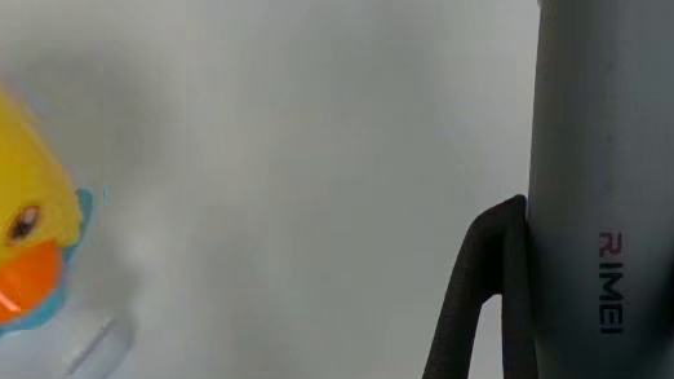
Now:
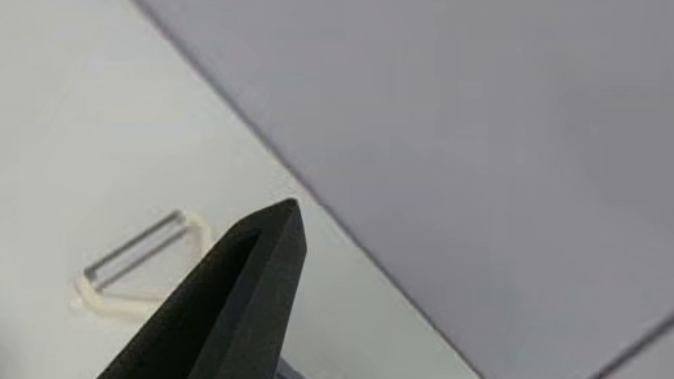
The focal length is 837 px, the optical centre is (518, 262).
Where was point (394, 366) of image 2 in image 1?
hidden
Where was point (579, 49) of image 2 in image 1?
out of view
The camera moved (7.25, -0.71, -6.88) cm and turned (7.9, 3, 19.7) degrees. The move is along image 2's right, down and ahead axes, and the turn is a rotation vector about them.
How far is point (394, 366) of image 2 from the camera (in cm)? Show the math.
Match in image 1: hidden, so can't triangulate
Estimated depth: about 42.6 cm
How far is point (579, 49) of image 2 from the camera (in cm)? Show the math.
Match in image 1: out of view, so can't triangulate
Estimated depth: about 26.7 cm
